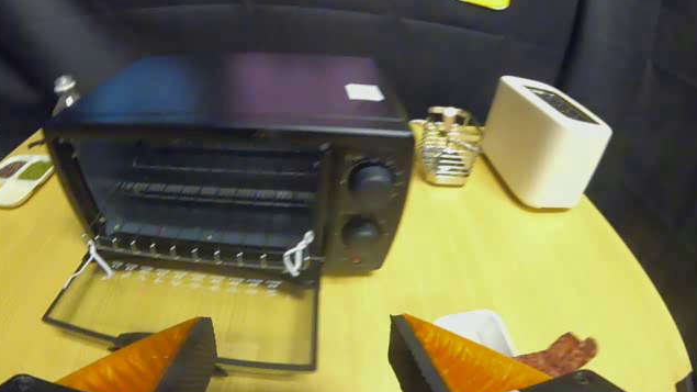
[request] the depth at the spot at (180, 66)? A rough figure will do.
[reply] 37 cm
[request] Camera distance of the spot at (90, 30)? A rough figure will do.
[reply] 57 cm
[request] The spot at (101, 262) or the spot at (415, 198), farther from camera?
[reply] the spot at (415, 198)
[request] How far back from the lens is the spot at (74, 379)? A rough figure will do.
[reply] 7 cm
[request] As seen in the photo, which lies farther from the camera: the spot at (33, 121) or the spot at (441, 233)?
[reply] the spot at (33, 121)
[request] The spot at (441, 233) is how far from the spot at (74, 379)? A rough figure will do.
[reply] 43 cm
